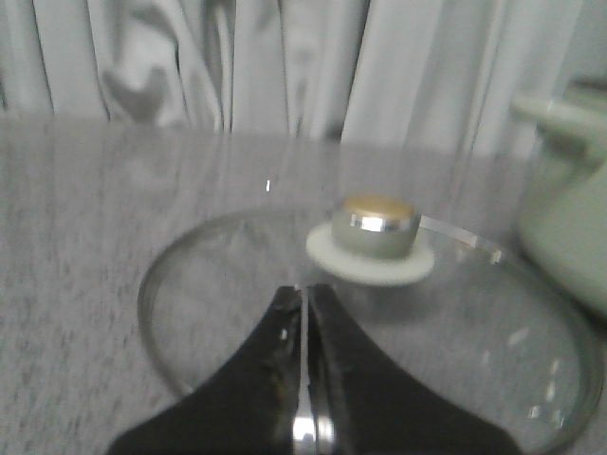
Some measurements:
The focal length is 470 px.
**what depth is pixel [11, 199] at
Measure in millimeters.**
roughly 356 mm

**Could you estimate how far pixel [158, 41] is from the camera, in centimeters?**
roughly 59.8 cm

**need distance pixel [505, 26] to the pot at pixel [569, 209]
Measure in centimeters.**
roughly 42.1 cm

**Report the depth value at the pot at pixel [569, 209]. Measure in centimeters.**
roughly 26.1 cm

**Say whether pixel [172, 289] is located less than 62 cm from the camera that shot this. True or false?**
true

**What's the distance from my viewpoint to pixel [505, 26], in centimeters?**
roughly 59.6 cm

